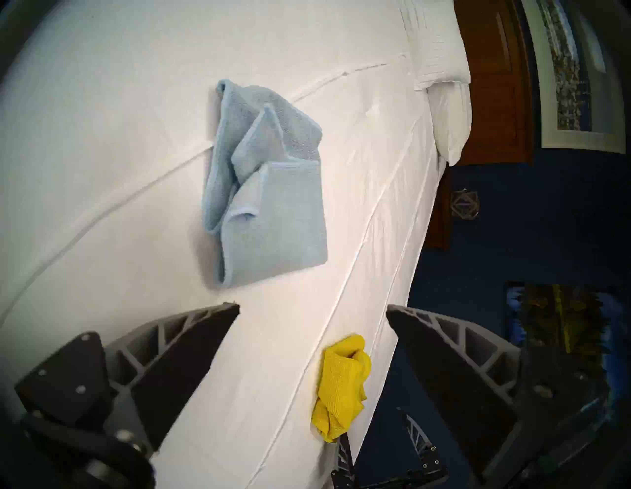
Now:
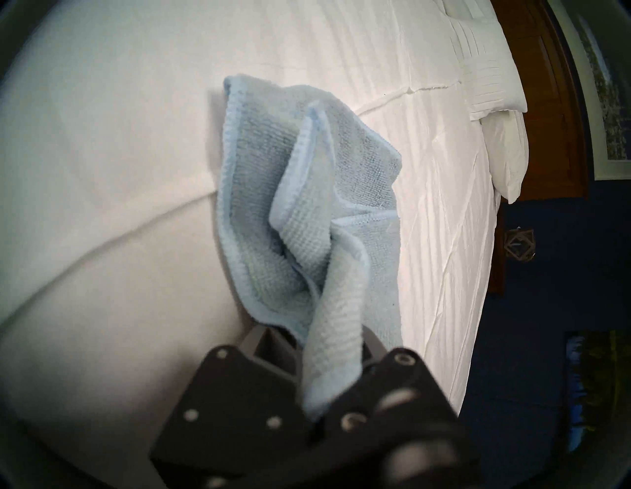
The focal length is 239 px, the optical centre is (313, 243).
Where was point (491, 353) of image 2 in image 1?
[435, 299]
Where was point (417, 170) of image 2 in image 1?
[346, 136]
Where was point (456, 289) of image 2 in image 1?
[385, 230]
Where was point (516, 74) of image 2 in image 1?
[462, 49]
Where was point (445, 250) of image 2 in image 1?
[372, 198]
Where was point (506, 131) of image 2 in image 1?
[449, 100]
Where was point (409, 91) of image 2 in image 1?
[345, 73]
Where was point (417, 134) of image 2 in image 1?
[349, 108]
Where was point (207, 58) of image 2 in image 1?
[212, 81]
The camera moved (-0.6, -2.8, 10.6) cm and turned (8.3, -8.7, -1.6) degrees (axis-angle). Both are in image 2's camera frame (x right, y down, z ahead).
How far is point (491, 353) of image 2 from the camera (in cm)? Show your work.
Match in image 1: (435, 299)
Lens distortion: too large to triangulate
Depth by eye ≈ 118.5 cm
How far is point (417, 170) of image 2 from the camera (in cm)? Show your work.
Match in image 1: (346, 136)
Lens distortion: small
With the camera's turn undone = (346, 136) rotated by (-8.3, 8.7, 1.6) degrees = (384, 174)
Shift in x = 384 - 417 = -33 px
Pixels from centre = 384 - 313 = 71 px
Depth = (focal length · move right - pixels from centre · move ahead) / shift = (239 · (-0.6) - 71 · 10.6) / (-33) = (-143.4 - 752.6) / (-33) = -896 / (-33) = 27.2 cm
